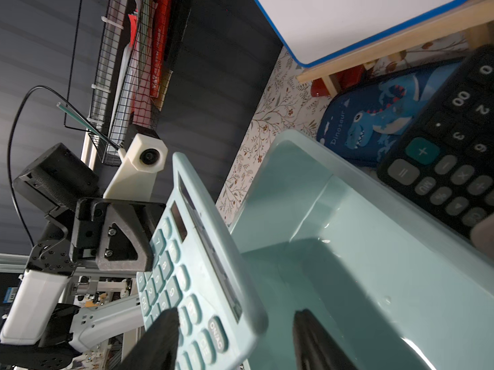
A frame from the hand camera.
Query: If the black calculator at (483,144) were moved across to the opposite side of the gripper, which way would it go in the image, left or right? Format: JSON
Result: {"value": "left"}
Query: In a list sorted by decreasing x-coordinate, would an object exactly at the image centre come before or after the pale teal storage box at (441,326)? Format: JSON
Result: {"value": "after"}
